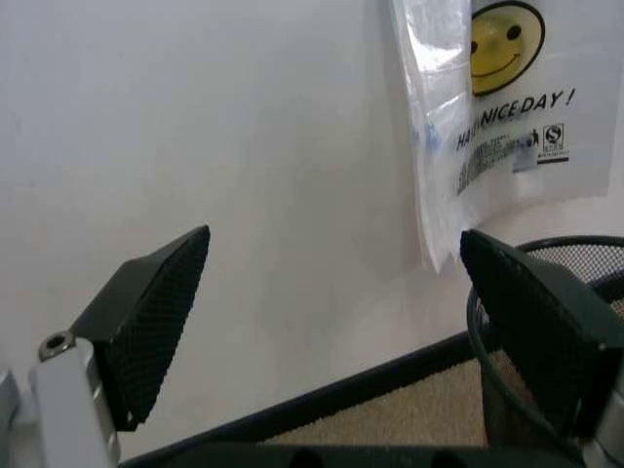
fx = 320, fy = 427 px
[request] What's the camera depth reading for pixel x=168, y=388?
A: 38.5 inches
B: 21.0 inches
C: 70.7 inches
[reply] B: 21.0 inches
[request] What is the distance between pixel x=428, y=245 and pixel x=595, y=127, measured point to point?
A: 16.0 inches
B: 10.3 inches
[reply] B: 10.3 inches
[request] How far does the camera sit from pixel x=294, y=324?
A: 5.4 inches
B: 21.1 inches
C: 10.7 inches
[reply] B: 21.1 inches
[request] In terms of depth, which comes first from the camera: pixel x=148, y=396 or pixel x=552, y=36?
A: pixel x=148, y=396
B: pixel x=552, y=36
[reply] A: pixel x=148, y=396
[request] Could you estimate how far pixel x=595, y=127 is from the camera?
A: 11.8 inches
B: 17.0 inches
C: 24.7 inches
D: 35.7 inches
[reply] B: 17.0 inches
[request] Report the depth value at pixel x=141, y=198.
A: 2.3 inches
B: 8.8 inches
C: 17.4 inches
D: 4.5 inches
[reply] C: 17.4 inches
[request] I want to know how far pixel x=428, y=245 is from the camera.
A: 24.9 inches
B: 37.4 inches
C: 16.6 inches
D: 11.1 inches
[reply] C: 16.6 inches
